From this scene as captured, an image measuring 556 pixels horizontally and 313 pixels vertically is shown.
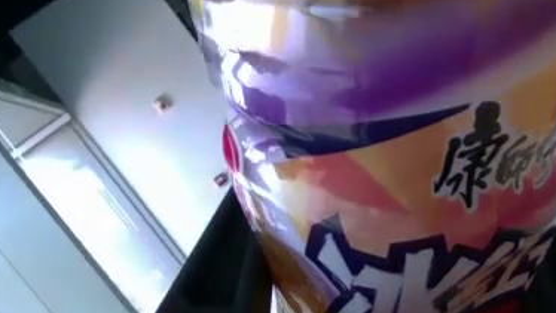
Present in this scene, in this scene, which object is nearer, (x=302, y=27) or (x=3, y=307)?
(x=302, y=27)

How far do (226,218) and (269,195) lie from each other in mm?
27

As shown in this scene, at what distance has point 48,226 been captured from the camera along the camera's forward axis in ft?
9.814

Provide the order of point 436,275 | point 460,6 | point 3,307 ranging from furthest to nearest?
point 3,307
point 436,275
point 460,6

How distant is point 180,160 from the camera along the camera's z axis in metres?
4.523

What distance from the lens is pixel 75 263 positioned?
117.82 inches

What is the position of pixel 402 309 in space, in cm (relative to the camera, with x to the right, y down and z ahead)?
(2.1, 2.6, 7.8)

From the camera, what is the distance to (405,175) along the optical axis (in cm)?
6.6

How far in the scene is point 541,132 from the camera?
0.210ft

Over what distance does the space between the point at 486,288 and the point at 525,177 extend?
0.073 ft

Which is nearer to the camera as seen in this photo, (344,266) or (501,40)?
(501,40)

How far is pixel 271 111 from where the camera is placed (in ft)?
0.223

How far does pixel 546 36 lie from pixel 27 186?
127.77 inches

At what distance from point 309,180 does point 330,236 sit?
10 millimetres

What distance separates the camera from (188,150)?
14.874 ft

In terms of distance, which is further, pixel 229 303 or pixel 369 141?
pixel 229 303

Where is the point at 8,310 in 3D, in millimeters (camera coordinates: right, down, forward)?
(-1528, 893, 2971)

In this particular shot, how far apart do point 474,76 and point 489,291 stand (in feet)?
0.134

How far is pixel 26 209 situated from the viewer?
299.3 centimetres

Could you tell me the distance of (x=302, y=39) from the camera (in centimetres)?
6.1

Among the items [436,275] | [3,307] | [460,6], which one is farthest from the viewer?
[3,307]

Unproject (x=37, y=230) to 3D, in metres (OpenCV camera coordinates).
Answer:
(-1.365, 0.436, 2.991)

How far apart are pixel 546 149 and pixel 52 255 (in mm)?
3264
